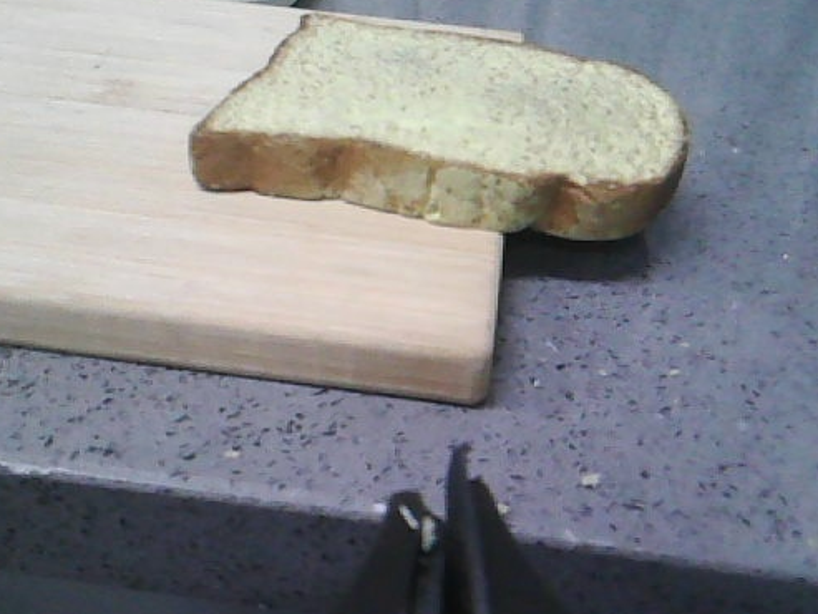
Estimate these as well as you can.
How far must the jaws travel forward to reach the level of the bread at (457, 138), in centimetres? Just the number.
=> 15.1
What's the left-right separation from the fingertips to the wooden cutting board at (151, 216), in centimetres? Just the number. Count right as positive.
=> -8.1
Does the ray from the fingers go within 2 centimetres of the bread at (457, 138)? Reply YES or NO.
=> NO.
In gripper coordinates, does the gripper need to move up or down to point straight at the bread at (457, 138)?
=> up
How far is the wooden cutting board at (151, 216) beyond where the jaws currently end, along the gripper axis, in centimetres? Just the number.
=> 12.8
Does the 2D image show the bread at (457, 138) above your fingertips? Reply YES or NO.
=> YES.
